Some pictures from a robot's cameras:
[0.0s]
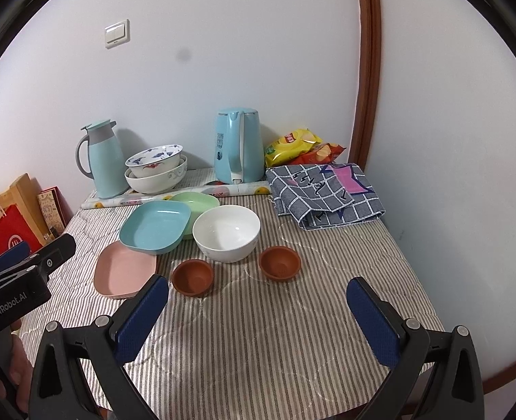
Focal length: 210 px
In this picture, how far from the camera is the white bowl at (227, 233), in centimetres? Around 41.4 centimetres.
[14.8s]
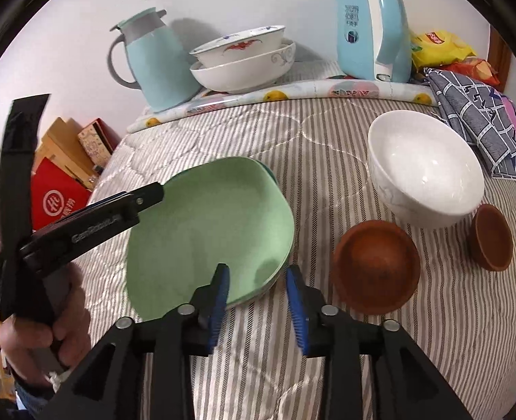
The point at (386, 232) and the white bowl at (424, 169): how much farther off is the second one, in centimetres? Around 2.6 centimetres.
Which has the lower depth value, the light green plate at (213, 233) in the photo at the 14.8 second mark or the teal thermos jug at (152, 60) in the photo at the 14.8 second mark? The light green plate.
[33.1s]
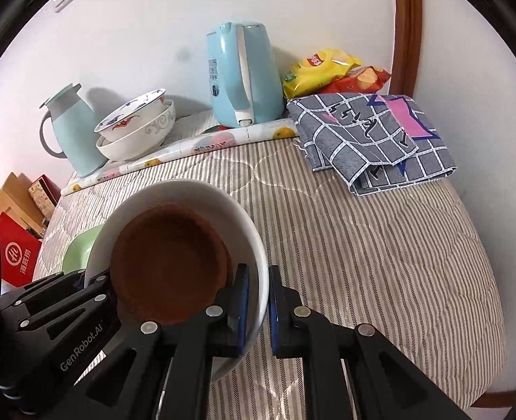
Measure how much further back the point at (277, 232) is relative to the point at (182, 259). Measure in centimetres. Around 12.6 centimetres.
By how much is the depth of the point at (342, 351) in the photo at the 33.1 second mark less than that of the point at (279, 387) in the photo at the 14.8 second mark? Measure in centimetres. 6.2 centimetres.
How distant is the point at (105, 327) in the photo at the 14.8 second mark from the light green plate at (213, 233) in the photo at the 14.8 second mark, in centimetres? Around 19.6 centimetres.
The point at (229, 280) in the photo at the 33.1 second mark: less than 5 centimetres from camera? No.
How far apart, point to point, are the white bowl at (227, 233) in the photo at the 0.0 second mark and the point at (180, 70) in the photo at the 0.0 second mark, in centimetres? Around 50.2 centimetres.
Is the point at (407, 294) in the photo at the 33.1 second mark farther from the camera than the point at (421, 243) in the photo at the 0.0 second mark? No.
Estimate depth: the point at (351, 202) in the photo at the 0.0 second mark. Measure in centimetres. Around 46.8 centimetres.
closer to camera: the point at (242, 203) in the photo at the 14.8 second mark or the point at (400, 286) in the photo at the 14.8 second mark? The point at (400, 286) in the photo at the 14.8 second mark.
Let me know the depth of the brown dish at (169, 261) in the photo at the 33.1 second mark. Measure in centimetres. Around 12.0 centimetres.
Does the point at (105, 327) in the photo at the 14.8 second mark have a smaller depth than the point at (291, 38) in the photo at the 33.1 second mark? Yes.
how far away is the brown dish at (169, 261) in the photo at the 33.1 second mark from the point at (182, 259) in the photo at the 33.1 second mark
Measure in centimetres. Around 0.9 centimetres.
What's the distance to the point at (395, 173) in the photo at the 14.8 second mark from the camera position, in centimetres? Around 17.9 centimetres.
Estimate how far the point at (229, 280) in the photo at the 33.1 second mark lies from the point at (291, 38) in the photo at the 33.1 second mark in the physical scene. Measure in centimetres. Around 50.6 centimetres.
